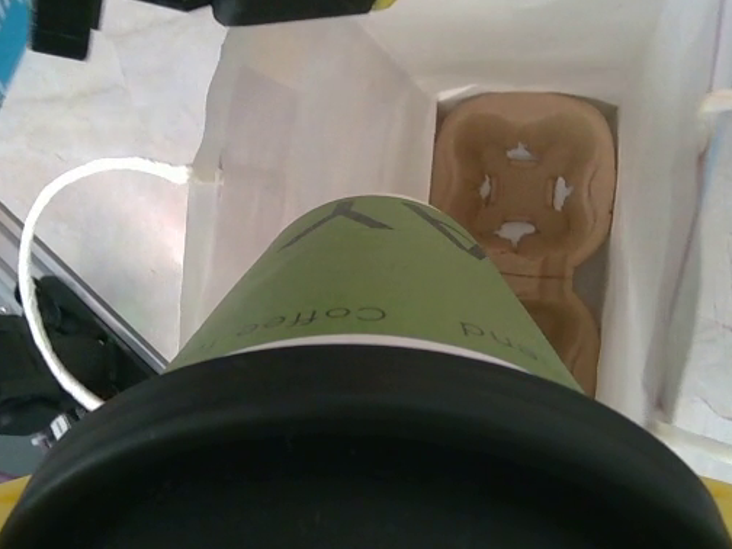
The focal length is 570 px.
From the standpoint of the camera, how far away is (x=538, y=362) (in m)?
0.073

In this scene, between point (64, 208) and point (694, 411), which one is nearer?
point (694, 411)

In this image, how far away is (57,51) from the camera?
9.8 cm

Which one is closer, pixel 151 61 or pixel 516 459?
pixel 516 459

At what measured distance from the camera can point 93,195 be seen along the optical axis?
515mm

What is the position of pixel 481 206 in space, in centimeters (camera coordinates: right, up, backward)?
(7.3, 4.3, -36.7)

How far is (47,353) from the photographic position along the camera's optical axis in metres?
0.426

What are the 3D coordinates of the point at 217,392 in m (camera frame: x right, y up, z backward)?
(-0.014, -0.011, -0.053)

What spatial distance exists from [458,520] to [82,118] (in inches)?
22.34

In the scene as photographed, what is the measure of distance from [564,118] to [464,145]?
60 mm

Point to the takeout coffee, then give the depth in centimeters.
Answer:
(373, 291), 7.8 centimeters

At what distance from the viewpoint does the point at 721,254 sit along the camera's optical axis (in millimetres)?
350

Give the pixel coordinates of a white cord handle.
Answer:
[28,250]

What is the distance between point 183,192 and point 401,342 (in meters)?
0.456

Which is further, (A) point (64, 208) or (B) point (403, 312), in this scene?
(A) point (64, 208)

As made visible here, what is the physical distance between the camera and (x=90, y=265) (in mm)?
517

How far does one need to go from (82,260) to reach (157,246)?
8.9 cm

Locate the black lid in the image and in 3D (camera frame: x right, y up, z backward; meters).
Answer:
[352, 480], at (-0.001, -0.018, -0.051)

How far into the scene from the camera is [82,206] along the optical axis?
52.0cm

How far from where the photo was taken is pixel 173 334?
0.485 m
